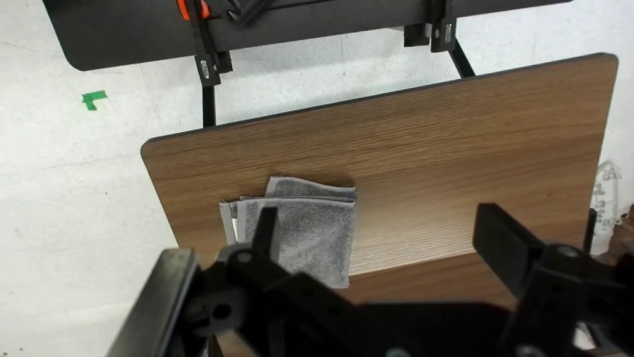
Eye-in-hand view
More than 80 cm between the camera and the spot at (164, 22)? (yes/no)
No
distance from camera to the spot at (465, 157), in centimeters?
51.8 cm
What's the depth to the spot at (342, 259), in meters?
0.542 m
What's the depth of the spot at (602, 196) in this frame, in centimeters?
119.4 cm
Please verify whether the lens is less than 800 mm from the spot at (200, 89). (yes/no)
No
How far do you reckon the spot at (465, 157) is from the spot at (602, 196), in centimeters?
99.2 cm
